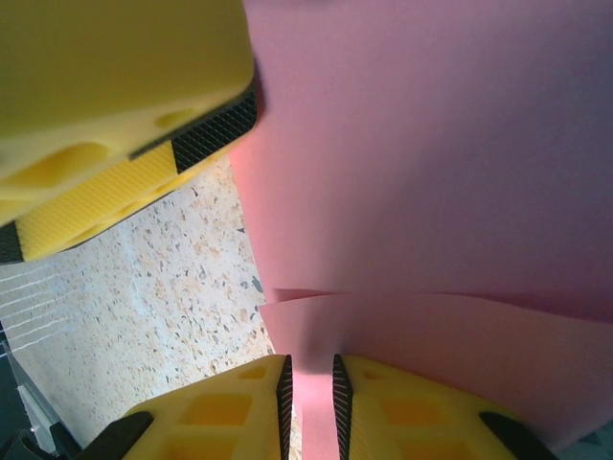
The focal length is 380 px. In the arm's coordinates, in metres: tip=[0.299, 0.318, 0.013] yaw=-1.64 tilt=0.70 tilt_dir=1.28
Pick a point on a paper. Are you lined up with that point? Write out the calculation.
Paper: pixel (431, 144)
Spot straight below the gripper: (324, 364)
Offset right in the picture ~ 0.024 m
Offset up in the picture ~ 0.057 m
Picture right, in the arm's axes = (cos(yaw), sin(yaw)) = (cos(-1.64), sin(-1.64)) = (-0.069, -0.998)
Picture up, in the arm's axes = (-sin(yaw), cos(yaw)) = (0.998, -0.069)
Move = offset right * picture right + offset up * picture up = 0.024 * (-0.069, -0.998) + 0.057 * (0.998, -0.069) = (0.055, -0.028) m
Goal = tip + move = (0.299, 0.318) + (0.055, -0.028) = (0.354, 0.290) m
Length of the move = sqrt(0.055**2 + (-0.028)**2) = 0.062 m
Lined up (within 0.02 m)? 0.062 >= 0.02, so no
